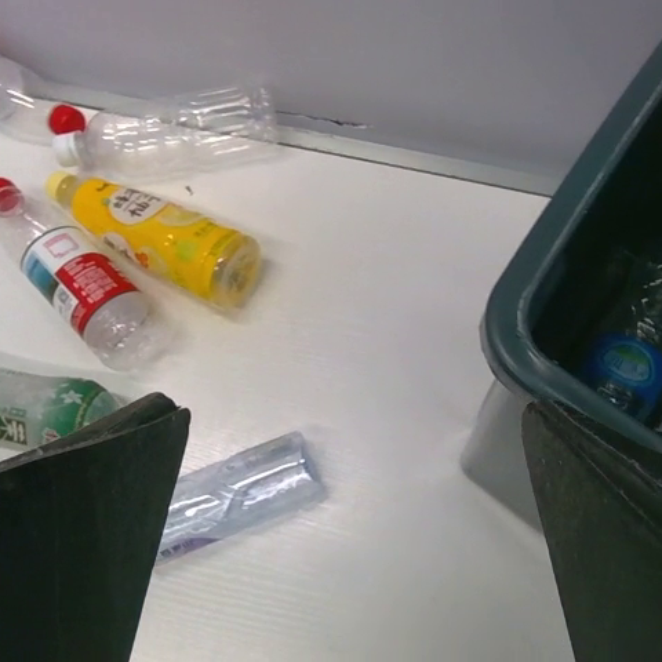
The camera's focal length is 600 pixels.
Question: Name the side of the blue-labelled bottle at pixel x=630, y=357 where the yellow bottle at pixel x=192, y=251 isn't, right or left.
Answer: right

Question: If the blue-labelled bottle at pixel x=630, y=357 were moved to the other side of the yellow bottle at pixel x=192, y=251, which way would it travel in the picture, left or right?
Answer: left

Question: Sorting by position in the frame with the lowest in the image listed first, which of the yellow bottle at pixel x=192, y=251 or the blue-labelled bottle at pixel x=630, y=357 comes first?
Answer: the blue-labelled bottle

